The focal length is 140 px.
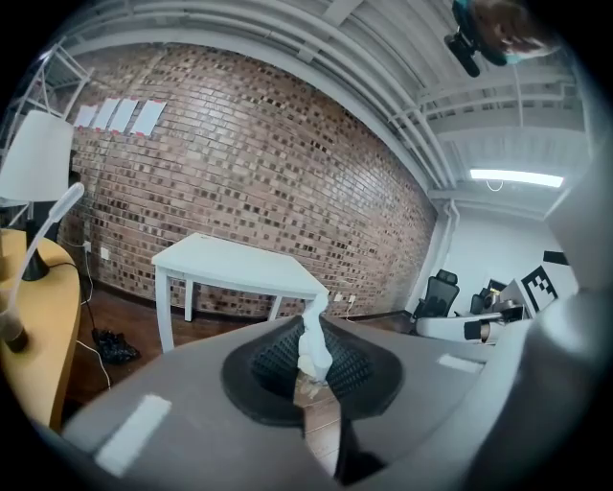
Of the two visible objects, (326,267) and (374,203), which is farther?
(374,203)

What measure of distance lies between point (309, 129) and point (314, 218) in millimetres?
803

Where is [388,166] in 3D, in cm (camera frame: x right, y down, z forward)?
(102.6, -100.9, 157.9)

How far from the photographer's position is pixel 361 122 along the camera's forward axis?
4.214 feet

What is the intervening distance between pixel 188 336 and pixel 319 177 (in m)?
1.68

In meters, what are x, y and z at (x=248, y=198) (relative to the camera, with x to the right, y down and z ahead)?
(-0.445, -0.347, 1.013)

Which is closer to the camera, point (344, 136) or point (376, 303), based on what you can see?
point (344, 136)

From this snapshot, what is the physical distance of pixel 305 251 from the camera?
4.316ft

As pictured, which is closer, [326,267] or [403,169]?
[326,267]

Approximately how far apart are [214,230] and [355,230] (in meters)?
1.34

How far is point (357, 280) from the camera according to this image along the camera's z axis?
67.60 inches

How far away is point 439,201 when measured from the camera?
229.2cm

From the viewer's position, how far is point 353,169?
1360 millimetres

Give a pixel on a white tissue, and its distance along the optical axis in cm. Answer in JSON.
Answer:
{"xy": [313, 344], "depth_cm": 9.2}

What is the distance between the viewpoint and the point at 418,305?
177.1 centimetres

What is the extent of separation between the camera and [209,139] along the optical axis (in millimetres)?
786

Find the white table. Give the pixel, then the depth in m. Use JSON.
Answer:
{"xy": [235, 271], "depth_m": 0.597}

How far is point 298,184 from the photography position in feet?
3.78

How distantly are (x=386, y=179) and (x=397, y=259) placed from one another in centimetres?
120.9
